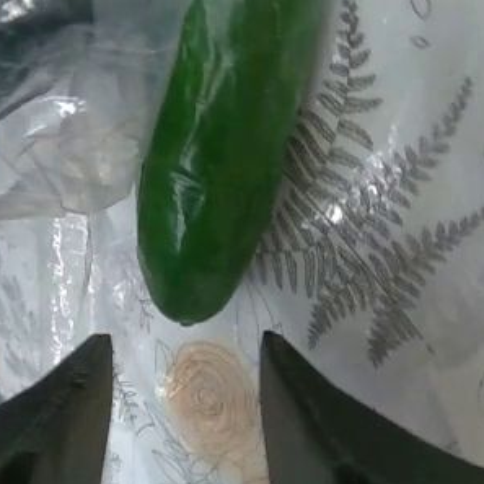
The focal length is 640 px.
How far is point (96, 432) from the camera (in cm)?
11.9
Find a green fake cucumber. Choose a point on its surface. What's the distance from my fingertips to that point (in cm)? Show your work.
Where the fingertips would meet: at (185, 348), depth ≈ 14.9 cm
Green fake cucumber: at (214, 162), depth ≈ 14.2 cm
Forward = object depth − fingertip depth = 14.2 − 14.9 = -0.7 cm
Right of the fingertips ≈ 0.7 cm
Down from the fingertips ≈ -4.2 cm
Distance = √(forward² + right² + down²) = √((-0.7)² + 0.7² + (-4.2)²) = 4.3 cm
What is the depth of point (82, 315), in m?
0.248
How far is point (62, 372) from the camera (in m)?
0.116
